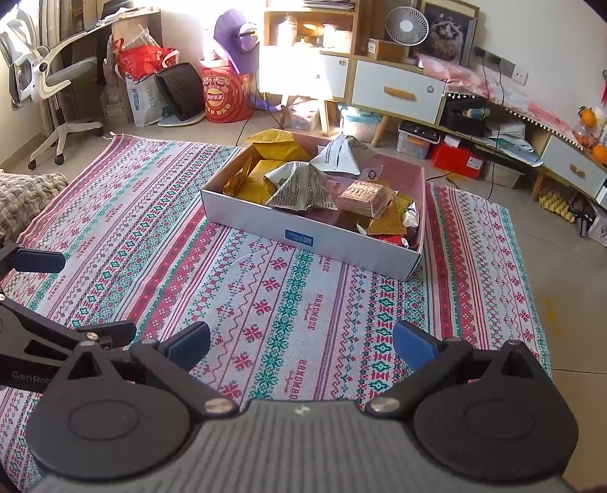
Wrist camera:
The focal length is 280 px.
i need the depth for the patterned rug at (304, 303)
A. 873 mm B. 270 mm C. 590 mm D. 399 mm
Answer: B. 270 mm
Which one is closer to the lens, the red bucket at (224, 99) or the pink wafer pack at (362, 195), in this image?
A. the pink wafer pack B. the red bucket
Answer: A. the pink wafer pack
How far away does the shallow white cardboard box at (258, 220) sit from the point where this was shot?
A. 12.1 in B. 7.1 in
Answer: A. 12.1 in
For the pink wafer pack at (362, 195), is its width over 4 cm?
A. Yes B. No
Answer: A. Yes
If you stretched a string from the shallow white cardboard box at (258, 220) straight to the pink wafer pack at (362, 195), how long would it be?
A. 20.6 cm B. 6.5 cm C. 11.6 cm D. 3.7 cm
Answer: C. 11.6 cm
